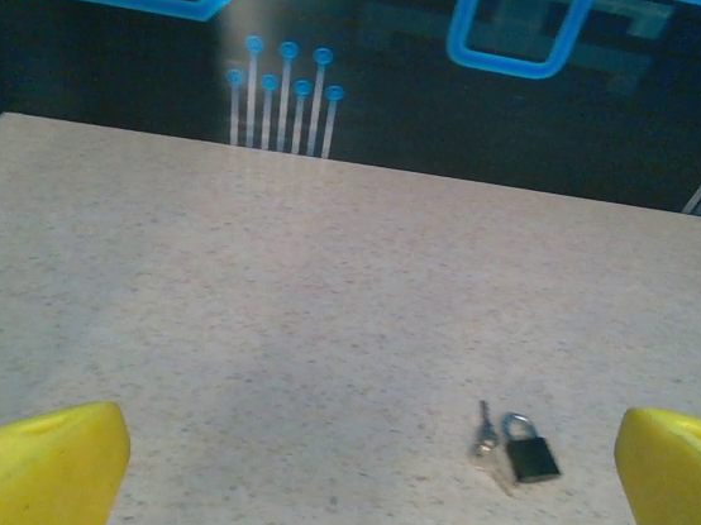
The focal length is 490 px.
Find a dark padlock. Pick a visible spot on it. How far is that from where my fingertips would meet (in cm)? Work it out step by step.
Where the fingertips would meet: pixel (369, 433), depth ≈ 9.3 cm
Dark padlock: pixel (533, 462), depth ≈ 34.7 cm
Ahead = object depth − fingertip depth = 34.7 − 9.3 = 25.4 cm
Right of the fingertips ≈ 12.0 cm
Down from the fingertips ≈ 11.5 cm
Distance = √(ahead² + right² + down²) = √(25.4² + 12.0² + 11.5²) = 30.4 cm
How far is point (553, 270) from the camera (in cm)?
53.0
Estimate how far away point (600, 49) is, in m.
0.531
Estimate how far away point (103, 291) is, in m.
0.402
